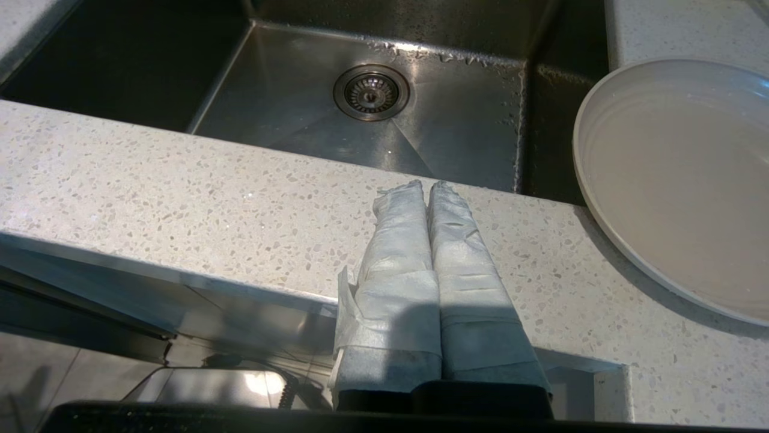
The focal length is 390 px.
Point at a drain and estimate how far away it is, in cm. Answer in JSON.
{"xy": [369, 88], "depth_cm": 59.9}
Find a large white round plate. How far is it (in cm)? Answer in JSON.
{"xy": [671, 127], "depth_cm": 28.2}
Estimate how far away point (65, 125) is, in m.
0.284
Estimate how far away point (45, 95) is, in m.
0.350
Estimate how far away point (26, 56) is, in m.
0.331
